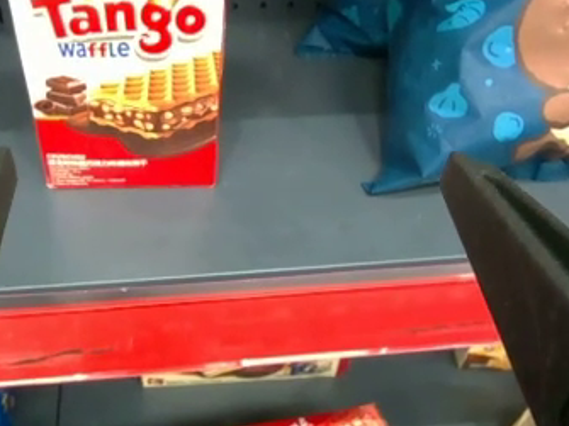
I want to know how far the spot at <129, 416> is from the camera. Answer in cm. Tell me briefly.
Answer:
Looks like 66.1cm.
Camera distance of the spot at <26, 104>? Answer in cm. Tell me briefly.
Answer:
About 36.0cm from the camera.
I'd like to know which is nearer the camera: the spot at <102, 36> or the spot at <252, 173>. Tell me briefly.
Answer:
Closer: the spot at <102, 36>
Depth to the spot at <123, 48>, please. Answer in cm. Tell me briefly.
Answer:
Approximately 25.3cm.
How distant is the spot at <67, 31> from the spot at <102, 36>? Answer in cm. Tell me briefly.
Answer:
I'd say 1.7cm.
